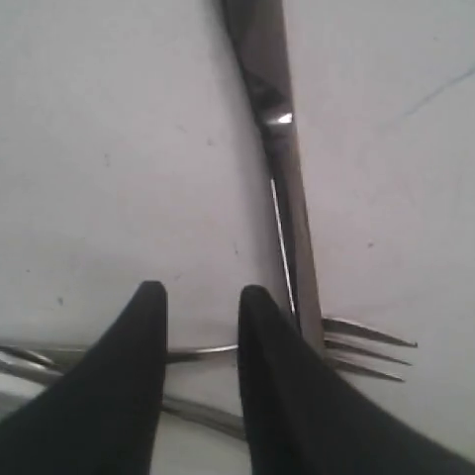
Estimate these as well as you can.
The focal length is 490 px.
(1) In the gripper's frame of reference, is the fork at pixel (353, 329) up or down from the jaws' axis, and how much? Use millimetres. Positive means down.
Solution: 28
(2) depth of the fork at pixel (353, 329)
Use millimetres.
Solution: 179
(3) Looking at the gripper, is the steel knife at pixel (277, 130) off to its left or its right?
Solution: right
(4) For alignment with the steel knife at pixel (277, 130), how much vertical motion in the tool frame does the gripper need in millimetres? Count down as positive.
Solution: -46
